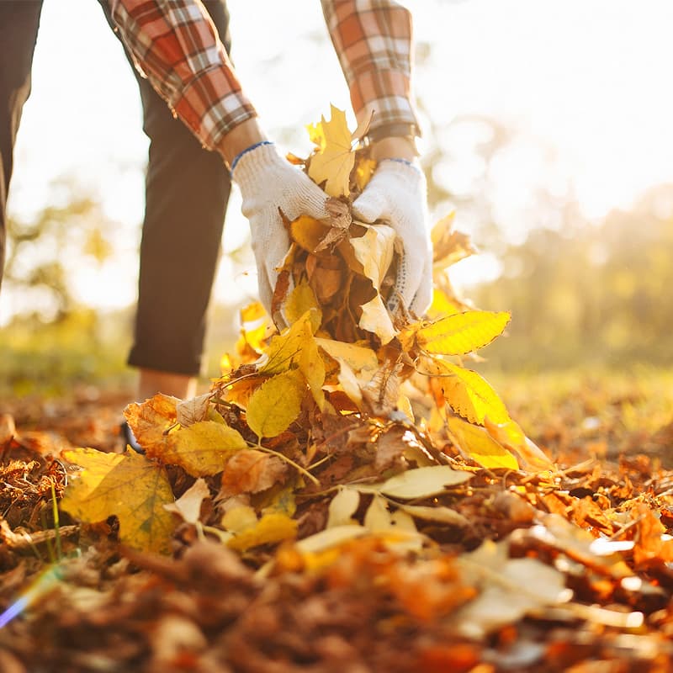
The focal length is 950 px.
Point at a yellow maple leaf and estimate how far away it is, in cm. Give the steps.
Position in the image: (122, 496)
Edges: (63, 455), (172, 531)
Size in the image = sqrt((172 - 63)^2 + (531 - 455)^2) = 133 px
Physical size: about 12.5 cm
Distance = focal length * physical size / size in the image = 950 * 12.5 / 133 = 89.3 cm
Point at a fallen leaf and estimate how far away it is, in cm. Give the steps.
Position in the image: (506, 590)
Edges: (454, 615), (563, 575)
Size in the image = sqrt((563 - 454)^2 + (615 - 575)^2) = 116 px
Physical size: about 9.0 cm
Distance = focal length * physical size / size in the image = 950 * 9.0 / 116 = 73.7 cm
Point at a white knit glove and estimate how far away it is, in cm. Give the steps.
Position in the image: (265, 205)
Edges: (273, 145), (273, 318)
Size in the image = 318 - 145 = 173 px
Physical size: about 20.8 cm
Distance = focal length * physical size / size in the image = 950 * 20.8 / 173 = 114.2 cm
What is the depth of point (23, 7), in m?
1.186
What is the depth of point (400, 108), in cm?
127.4
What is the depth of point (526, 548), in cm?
78.8
